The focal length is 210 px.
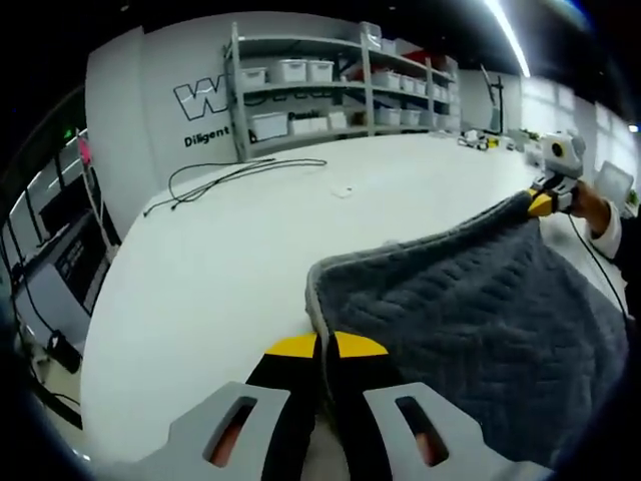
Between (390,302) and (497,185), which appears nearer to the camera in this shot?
(390,302)

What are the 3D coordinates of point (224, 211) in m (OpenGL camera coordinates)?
(-0.185, 0.053, -0.363)

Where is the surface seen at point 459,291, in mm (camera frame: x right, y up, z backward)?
(100, -38, -132)

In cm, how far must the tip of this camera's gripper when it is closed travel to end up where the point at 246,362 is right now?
6.5

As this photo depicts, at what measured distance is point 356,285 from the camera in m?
0.140

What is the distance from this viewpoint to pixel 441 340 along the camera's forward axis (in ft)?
0.345

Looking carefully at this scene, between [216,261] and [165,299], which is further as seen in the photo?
[216,261]

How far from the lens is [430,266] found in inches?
6.14

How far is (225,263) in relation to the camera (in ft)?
0.754

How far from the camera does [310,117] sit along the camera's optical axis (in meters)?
2.496

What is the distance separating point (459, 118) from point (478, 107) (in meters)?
0.761

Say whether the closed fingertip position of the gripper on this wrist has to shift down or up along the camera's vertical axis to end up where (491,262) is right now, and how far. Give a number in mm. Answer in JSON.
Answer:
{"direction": "up", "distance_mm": 30}

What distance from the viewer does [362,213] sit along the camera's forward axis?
298 mm

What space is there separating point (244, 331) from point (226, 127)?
254.5cm

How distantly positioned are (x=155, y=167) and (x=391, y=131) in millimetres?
3301

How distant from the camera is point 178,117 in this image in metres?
1.625

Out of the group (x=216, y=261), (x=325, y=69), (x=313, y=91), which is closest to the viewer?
(x=216, y=261)

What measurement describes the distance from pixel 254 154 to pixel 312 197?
2.207m

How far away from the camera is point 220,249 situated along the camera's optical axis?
0.843ft

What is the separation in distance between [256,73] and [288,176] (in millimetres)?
1859

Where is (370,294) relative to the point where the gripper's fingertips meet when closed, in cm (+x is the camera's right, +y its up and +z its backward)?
(3.4, 1.4, -1.5)

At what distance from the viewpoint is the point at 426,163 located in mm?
528

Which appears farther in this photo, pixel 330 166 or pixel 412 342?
pixel 330 166

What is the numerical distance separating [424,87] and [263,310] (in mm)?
3895

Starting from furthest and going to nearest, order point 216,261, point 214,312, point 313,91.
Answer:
1. point 313,91
2. point 216,261
3. point 214,312

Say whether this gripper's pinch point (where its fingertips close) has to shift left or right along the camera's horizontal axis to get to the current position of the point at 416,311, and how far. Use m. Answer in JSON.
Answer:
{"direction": "right", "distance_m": 0.063}

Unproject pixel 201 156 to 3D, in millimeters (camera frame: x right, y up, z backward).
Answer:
(-1392, 949, -1997)
